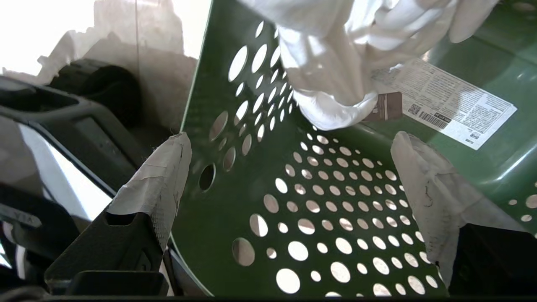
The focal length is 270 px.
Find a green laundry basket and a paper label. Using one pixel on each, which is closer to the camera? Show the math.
Green laundry basket: pixel (295, 227), depth ≈ 24.8 cm
Paper label: pixel (450, 105), depth ≈ 34.8 cm
Comparison: 24.8 < 34.8
Closer to the camera: green laundry basket
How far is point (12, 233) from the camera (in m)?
0.376
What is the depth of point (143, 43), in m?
0.446
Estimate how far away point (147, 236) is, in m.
0.080
